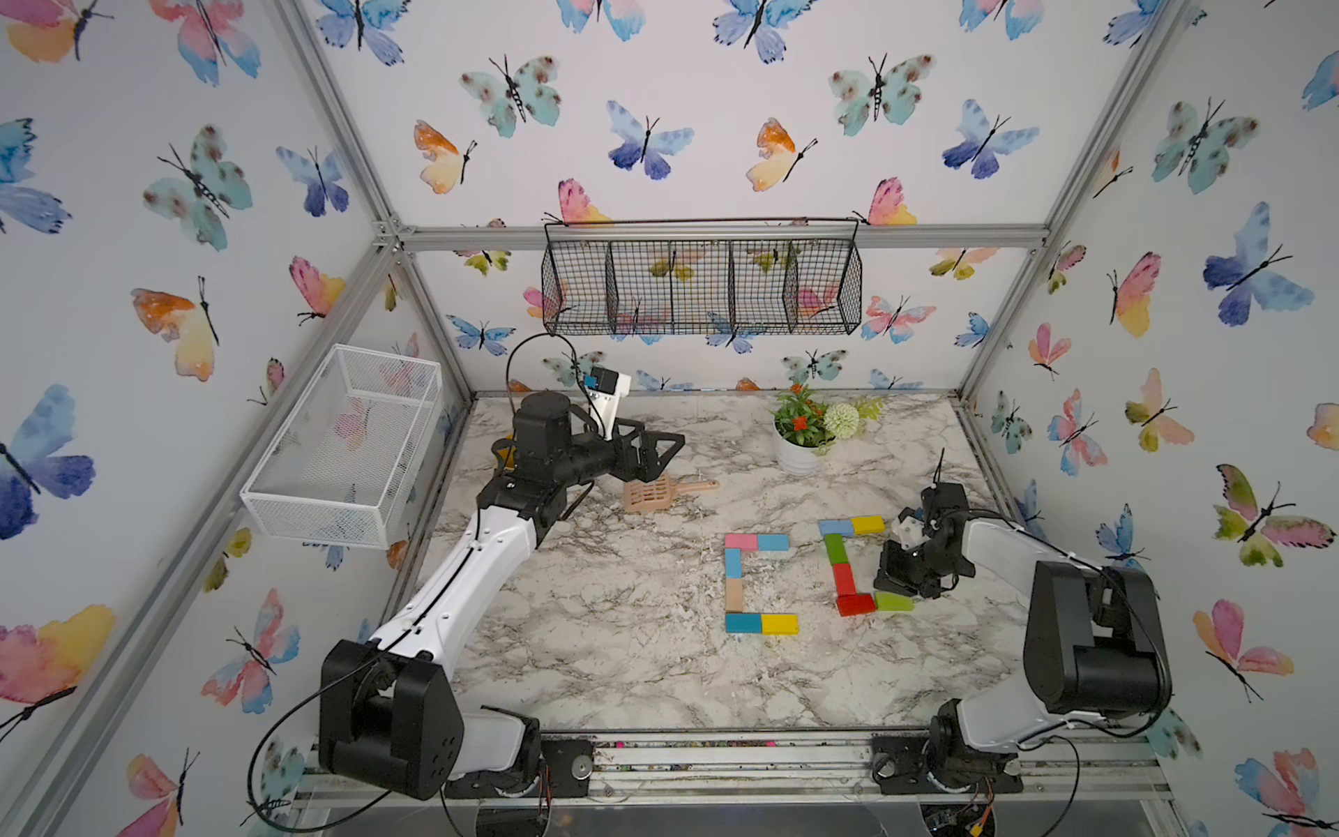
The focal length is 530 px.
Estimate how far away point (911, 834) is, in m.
0.708
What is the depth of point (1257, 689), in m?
0.622
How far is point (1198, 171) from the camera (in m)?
0.696
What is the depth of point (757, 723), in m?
0.800
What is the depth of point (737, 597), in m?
0.921
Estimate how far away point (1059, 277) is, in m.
0.964
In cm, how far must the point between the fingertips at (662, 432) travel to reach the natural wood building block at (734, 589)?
33.2
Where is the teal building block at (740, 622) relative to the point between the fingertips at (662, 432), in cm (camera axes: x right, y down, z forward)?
12.7, 32.0, 11.7
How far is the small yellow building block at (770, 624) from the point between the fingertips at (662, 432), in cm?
38.2
